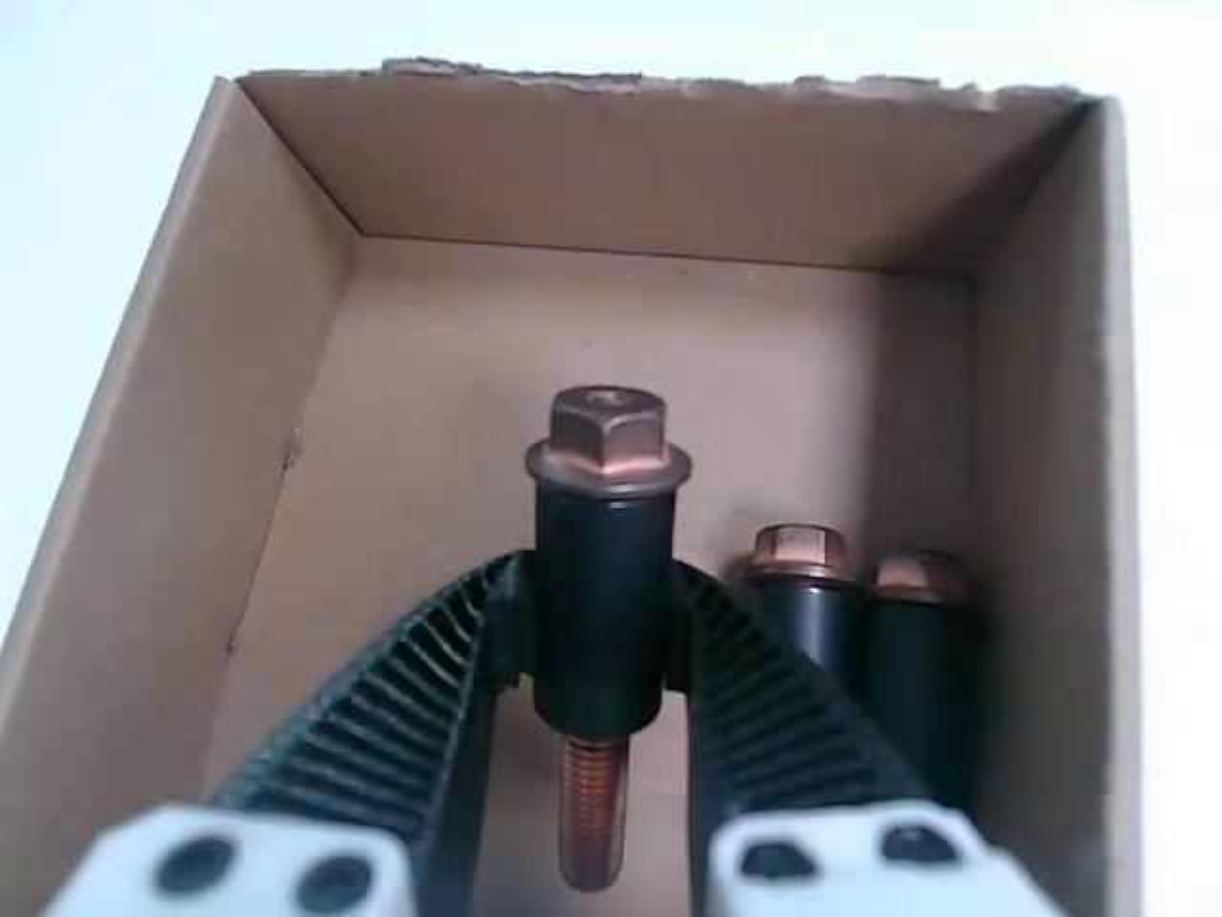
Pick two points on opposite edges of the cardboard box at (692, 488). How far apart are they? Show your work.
Physical size ≈ 16.0 cm
Edges: (62, 488), (1133, 488)
Size in pixels = 1133 - 62 = 1071 px
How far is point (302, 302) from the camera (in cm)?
19.1
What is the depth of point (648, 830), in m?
0.157
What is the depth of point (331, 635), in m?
0.179
